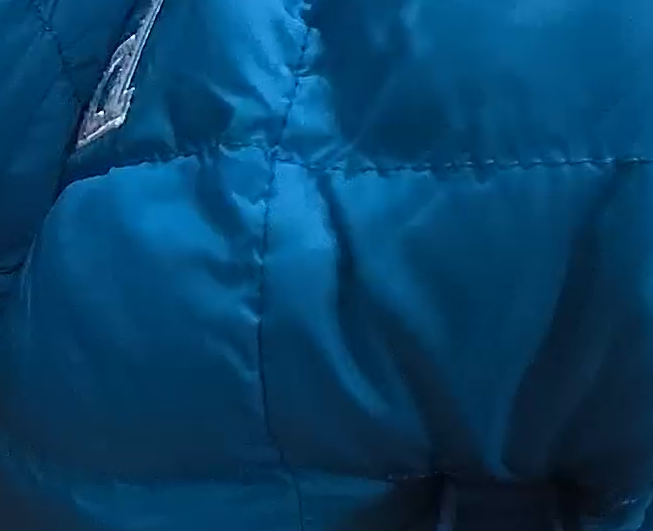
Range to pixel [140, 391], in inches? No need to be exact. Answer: 4in.
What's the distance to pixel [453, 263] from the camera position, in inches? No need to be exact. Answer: 3in.
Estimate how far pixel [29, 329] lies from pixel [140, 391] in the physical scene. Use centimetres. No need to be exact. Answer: 4cm.
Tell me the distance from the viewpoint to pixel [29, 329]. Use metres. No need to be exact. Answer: 0.12m.
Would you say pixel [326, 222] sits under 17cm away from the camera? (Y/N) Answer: Y.
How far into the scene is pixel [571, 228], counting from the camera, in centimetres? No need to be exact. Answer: 8cm.
